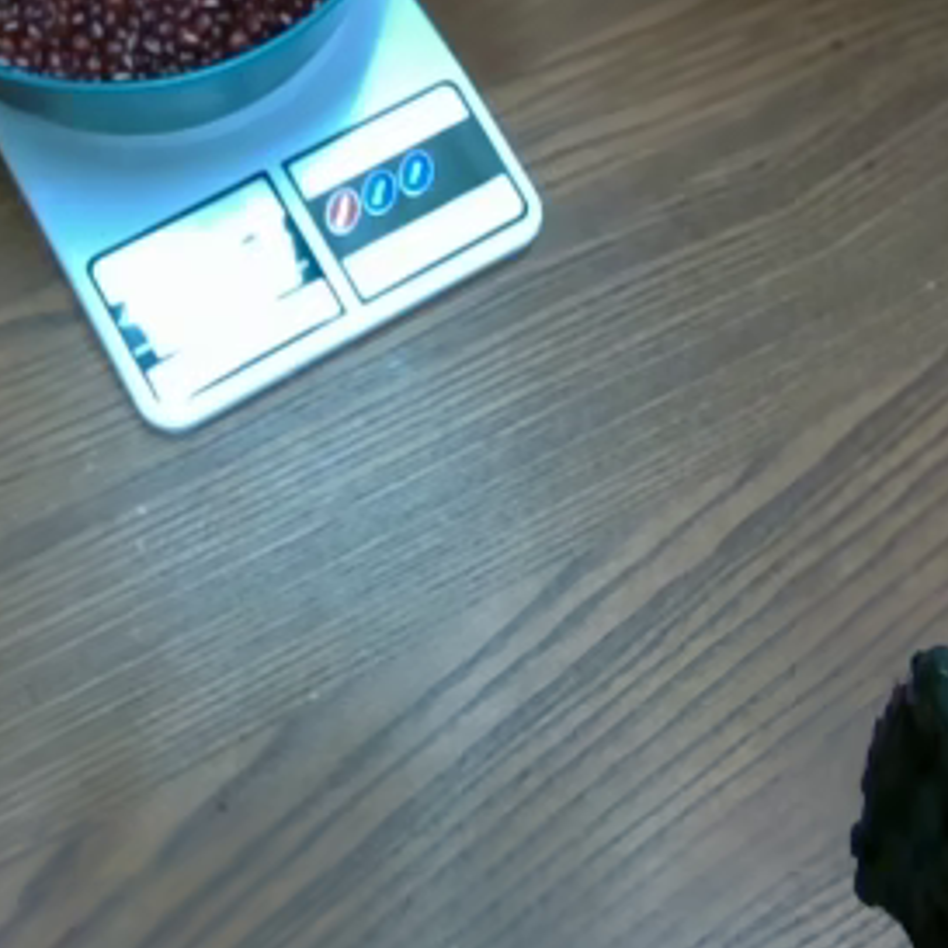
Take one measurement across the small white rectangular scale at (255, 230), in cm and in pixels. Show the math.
Actual size ≈ 15.2 cm
Edge pixels: (62, 272), (454, 62)
Size in pixels = √((454 − 62)² + (272 − 62)²) = 445 px
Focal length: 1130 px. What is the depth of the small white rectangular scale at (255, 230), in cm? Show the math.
Depth = focal length × actual size / size in pixels = 1130 × 15.2 / 445 = 38.6 cm
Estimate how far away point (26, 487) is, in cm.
36.5
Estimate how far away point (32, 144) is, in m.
0.376
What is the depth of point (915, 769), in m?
0.093
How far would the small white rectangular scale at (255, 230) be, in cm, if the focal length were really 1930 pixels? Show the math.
Depth = focal length × actual size / size in pixels = 1930 × 15.2 / 445 = 65.9 cm
